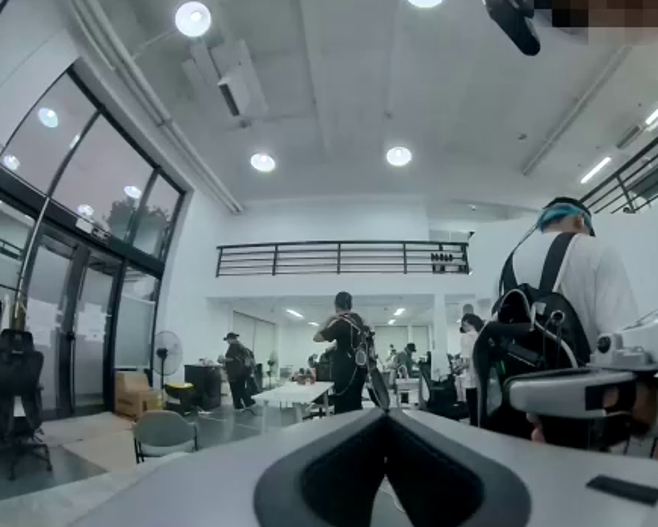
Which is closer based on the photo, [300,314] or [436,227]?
[436,227]

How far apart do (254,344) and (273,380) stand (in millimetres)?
1343

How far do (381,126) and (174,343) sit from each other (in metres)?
6.012

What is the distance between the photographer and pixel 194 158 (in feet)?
14.717

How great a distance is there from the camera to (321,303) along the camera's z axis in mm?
5367

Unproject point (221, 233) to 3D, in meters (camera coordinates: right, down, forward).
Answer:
(-2.862, -0.820, 6.139)

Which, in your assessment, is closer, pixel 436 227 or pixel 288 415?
pixel 288 415

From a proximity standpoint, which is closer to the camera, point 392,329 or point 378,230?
point 378,230

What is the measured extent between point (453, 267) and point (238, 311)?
20.008ft

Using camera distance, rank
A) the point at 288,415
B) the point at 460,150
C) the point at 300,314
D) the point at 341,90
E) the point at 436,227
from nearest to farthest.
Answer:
the point at 288,415
the point at 341,90
the point at 460,150
the point at 436,227
the point at 300,314

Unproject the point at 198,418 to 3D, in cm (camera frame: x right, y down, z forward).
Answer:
(-236.6, 249.9, 326.6)

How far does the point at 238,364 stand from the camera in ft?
13.557

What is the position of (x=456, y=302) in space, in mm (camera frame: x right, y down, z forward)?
(2898, 841, 4641)

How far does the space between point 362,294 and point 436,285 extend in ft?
5.389

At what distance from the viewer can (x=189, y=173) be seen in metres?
4.846

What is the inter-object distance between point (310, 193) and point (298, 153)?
1.030m

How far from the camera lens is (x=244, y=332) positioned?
680.1 centimetres

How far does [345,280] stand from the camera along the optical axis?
4.951m

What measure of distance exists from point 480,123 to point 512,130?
0.855m

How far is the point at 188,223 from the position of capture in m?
4.913

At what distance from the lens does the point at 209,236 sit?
565.3 centimetres

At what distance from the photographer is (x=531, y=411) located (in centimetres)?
10.7

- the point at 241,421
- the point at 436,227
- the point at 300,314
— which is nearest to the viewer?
the point at 241,421
